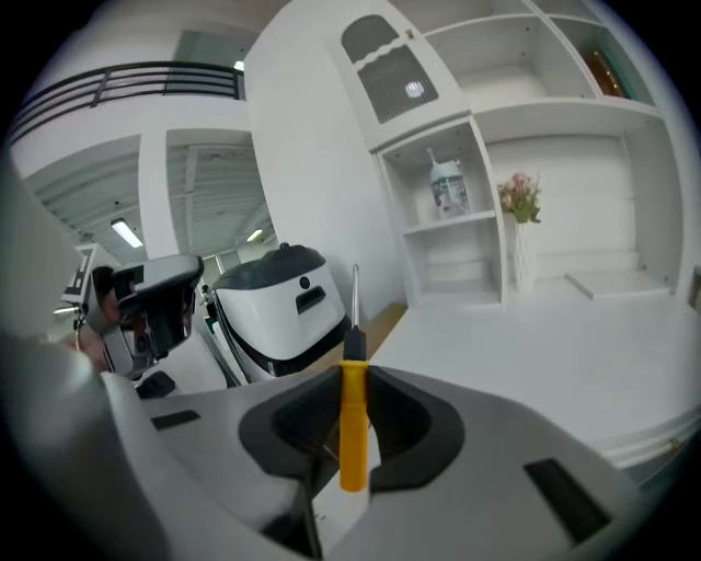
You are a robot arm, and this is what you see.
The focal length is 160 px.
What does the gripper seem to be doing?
It seems to be holding up a screwdriver near a white desk, perhaps to move it or put it down.

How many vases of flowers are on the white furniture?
Just one

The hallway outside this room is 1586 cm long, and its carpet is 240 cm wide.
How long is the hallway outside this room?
The hallway outside this room is 1586 cm long.

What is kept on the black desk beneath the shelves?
The desk beneath the shelves is white, not black.

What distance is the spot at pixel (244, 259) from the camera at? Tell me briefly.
Somewhere near 539.4 cm.

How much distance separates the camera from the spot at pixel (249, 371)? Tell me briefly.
65.6 cm, roughly.

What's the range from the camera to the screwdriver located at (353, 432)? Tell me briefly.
About 9.4 cm.

